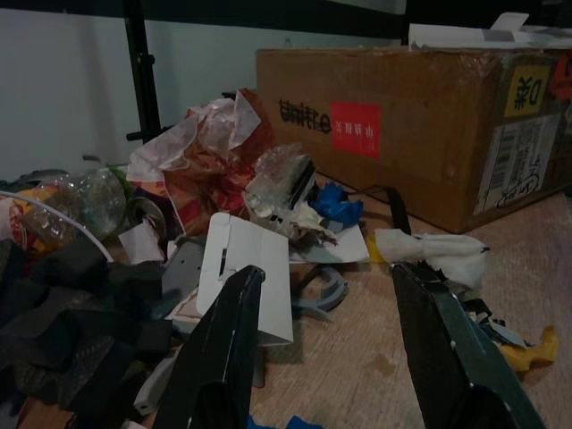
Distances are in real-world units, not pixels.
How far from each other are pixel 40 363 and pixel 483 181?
0.378m

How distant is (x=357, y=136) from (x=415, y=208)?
4.43 inches

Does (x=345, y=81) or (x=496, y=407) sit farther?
(x=345, y=81)

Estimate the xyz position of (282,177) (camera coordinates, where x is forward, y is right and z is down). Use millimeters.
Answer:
(321, -8, -32)

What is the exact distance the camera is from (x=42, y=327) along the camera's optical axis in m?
0.152

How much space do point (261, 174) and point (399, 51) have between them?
20.4 cm

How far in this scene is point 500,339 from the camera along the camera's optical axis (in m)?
0.219

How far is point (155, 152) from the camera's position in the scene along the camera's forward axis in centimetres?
31.2

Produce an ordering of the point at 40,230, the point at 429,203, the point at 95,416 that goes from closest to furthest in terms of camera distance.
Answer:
the point at 95,416
the point at 40,230
the point at 429,203

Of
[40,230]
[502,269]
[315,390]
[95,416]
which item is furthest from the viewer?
[502,269]

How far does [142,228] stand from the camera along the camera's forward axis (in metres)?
0.303

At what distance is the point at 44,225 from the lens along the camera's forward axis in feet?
0.888

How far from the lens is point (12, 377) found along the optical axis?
16.8 centimetres

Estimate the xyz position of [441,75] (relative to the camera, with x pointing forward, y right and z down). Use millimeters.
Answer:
(341, 141, -131)

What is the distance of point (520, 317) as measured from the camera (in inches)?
10.06

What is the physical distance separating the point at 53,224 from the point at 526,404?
0.307 meters

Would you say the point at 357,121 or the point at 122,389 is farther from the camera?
the point at 357,121

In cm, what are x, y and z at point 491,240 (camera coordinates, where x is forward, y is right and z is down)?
(36.2, 19.9, 2.7)

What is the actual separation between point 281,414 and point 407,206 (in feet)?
0.925

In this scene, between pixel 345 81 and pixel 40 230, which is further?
pixel 345 81

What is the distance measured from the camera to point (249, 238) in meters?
0.243

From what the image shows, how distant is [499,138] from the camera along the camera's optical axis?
1.151ft

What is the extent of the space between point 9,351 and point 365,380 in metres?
0.180
